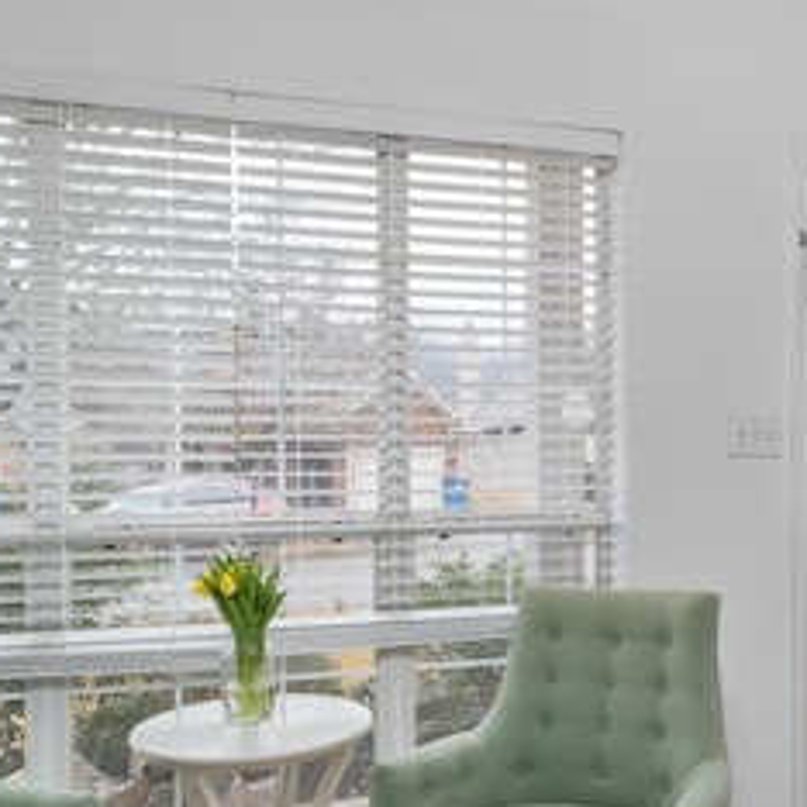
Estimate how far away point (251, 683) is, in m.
2.068
